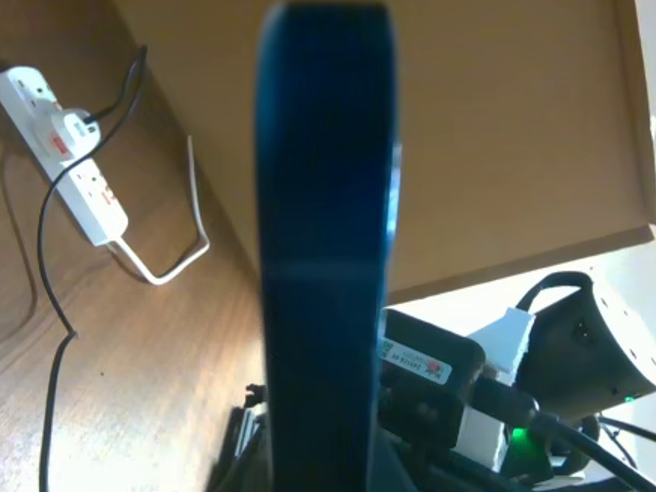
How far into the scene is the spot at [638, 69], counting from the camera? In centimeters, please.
79.6
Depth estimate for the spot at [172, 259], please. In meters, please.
0.739
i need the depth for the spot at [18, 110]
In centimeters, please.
51.2
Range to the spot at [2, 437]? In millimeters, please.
388
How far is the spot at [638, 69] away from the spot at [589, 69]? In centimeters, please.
7.4
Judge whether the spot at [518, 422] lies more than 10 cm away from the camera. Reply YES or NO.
YES
